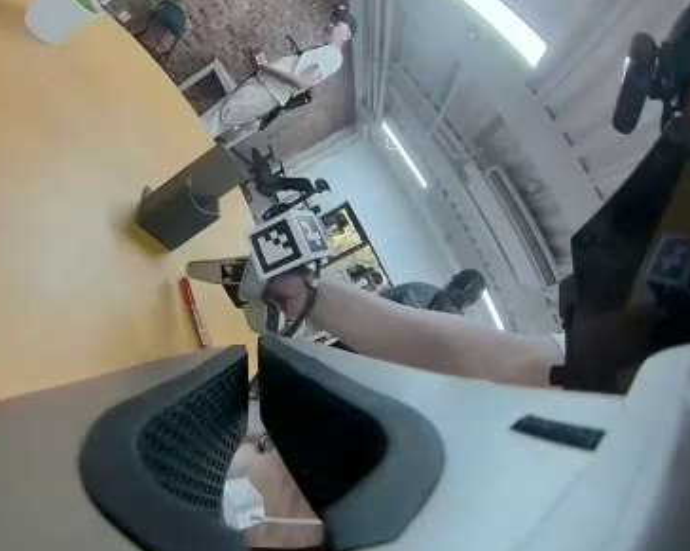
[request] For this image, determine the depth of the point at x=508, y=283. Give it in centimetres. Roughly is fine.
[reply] Around 408 cm.
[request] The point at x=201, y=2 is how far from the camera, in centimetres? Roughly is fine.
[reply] Around 138 cm.
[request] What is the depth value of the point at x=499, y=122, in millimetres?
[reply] Around 2569 mm.
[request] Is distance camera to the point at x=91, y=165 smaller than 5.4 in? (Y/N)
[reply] N.
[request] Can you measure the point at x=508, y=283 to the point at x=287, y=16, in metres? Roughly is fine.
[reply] Around 4.29 m.
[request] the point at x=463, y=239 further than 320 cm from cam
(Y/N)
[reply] Y.
